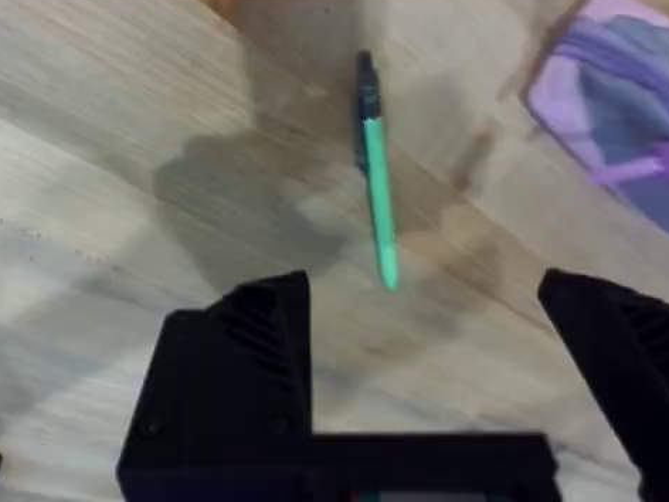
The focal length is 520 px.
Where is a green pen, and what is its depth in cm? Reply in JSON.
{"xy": [372, 149], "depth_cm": 27.6}
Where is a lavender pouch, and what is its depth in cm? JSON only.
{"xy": [648, 99], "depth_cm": 23.7}
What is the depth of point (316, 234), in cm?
30.3
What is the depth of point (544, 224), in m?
0.35
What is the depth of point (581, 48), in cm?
25.7
